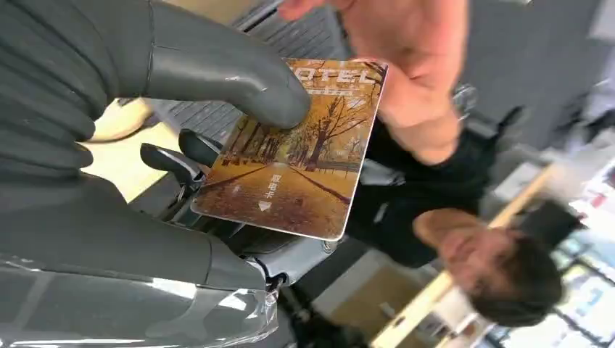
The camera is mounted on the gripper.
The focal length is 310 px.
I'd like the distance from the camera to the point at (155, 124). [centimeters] The point at (155, 124) sits 53cm from the camera.
